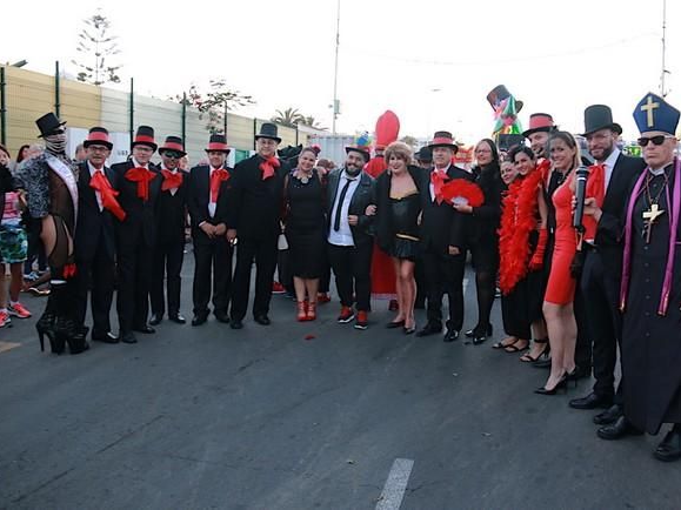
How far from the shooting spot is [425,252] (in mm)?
6790

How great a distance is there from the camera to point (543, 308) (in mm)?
4997

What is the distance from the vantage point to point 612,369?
186 inches

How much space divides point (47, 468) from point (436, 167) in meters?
4.41

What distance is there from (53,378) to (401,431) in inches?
112

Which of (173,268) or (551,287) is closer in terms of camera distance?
(551,287)

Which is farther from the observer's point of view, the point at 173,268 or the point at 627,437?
the point at 173,268

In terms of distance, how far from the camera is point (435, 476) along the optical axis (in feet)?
11.9

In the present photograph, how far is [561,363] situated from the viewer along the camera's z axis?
16.7 feet

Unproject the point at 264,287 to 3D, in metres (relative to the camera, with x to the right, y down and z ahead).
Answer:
(-0.84, 0.36, 7.33)

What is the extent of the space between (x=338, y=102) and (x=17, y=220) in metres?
22.7

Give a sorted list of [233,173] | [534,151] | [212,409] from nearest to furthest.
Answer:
1. [212,409]
2. [534,151]
3. [233,173]

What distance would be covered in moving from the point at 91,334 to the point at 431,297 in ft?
11.3

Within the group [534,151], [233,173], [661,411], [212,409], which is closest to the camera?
[661,411]

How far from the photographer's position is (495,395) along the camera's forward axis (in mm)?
5060

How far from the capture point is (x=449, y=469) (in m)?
3.73

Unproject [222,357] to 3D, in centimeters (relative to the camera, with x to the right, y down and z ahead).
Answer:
(-105, 92, 596)

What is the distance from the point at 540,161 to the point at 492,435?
2556 millimetres

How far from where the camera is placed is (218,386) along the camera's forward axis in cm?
518

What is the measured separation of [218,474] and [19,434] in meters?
1.44

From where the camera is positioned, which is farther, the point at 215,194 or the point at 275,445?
the point at 215,194

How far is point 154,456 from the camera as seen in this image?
3.88 meters

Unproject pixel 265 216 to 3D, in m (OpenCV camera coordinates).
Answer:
(-0.81, -0.41, 7.14)
